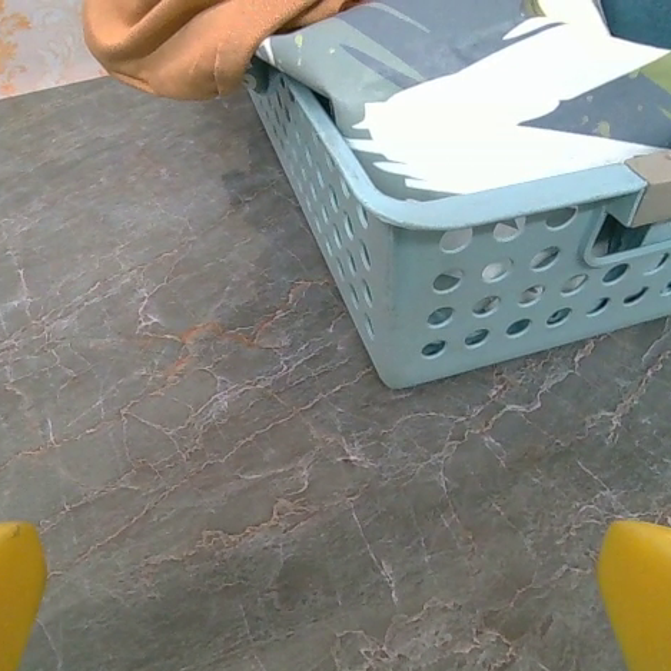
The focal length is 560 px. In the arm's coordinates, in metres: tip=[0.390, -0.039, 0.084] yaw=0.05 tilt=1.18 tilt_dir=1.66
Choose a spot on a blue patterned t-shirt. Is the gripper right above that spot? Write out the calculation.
Blue patterned t-shirt: at (471, 100)
Going straight down, the gripper lands at: (343, 650)
Offset right in the picture ≈ 0.041 m
Offset up in the picture ≈ 0.106 m
Picture right, in the arm's axes = (cos(yaw), sin(yaw)) = (cos(0.05), sin(0.05)) = (0.999, 0.050)
Picture up, in the arm's axes = (-sin(yaw), cos(yaw)) = (-0.050, 0.999)
Move = offset right × picture right + offset up × picture up = 0.041 × (0.999, 0.050) + 0.106 × (-0.050, 0.999) = (0.036, 0.108) m
Goal = tip + move = (0.390, -0.039) + (0.036, 0.108) = (0.426, 0.069) m
Distance to move = √(0.036² + 0.108²) = 0.114 m
Lined up (within 0.02 m)? 0.114 ≥ 0.02, so no
